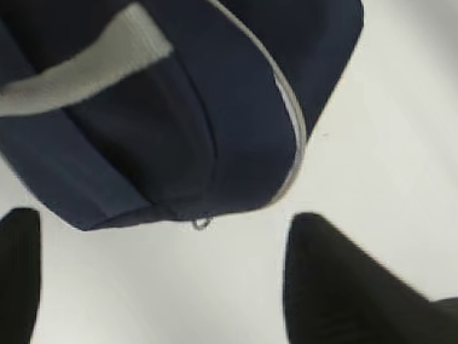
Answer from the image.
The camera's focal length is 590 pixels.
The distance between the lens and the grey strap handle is 207 mm.
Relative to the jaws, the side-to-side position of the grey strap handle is 12 mm to the left.
